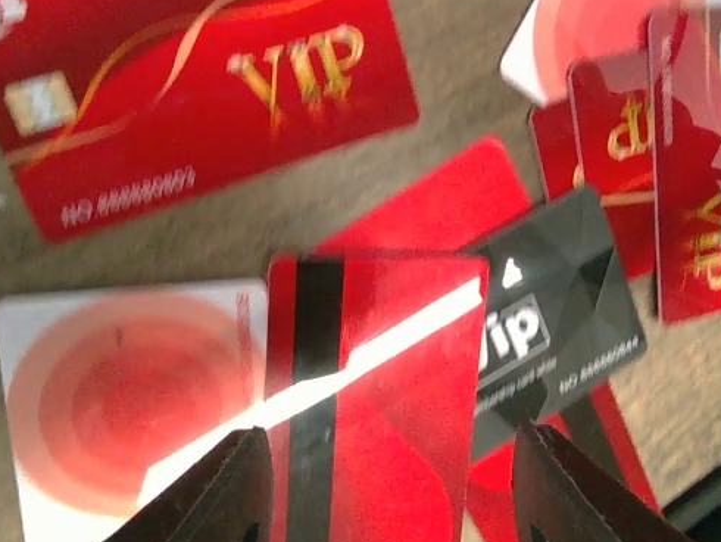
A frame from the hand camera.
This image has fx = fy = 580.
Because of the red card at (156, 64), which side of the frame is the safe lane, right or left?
Right.
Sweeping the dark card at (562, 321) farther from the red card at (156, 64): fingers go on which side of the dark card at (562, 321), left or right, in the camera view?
Left.
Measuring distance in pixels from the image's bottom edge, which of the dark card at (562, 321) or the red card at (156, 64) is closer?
The dark card.
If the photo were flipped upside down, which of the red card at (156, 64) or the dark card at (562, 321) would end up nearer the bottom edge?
The red card.
